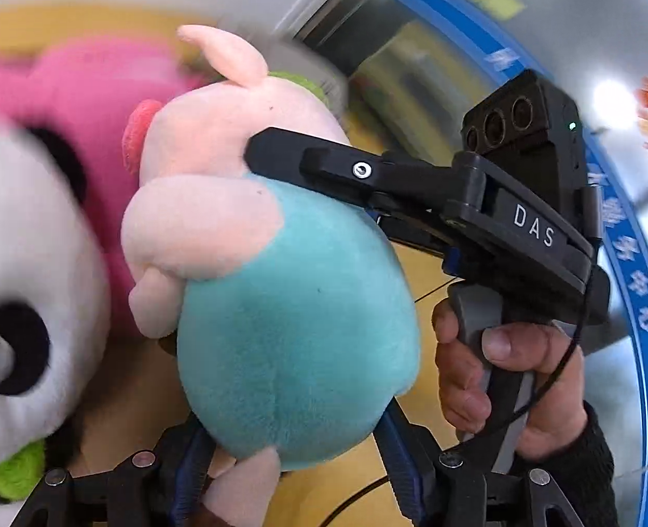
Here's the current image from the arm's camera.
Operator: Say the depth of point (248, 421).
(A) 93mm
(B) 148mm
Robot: (A) 93mm
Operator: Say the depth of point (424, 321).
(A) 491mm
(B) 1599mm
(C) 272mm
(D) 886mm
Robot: (A) 491mm
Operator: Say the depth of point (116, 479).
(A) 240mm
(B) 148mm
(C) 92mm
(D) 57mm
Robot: (D) 57mm
